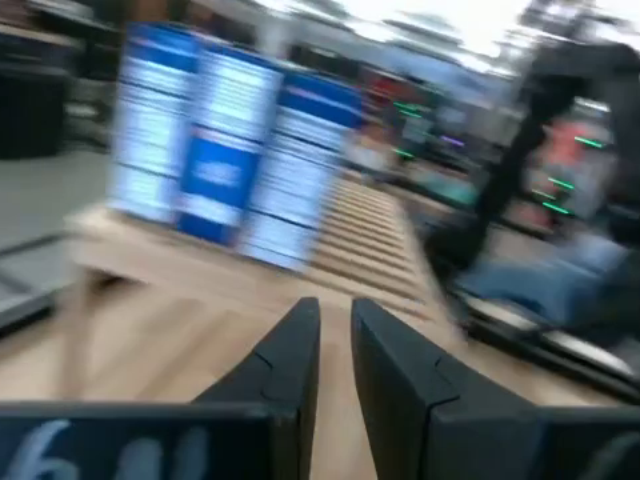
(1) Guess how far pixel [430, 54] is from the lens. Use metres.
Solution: 3.824 m
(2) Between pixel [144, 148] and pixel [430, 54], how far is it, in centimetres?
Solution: 403.1 cm
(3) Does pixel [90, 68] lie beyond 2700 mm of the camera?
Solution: yes
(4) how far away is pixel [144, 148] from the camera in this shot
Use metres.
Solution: 0.269 m
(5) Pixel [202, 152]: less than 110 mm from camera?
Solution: no
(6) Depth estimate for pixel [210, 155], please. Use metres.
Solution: 0.266 m
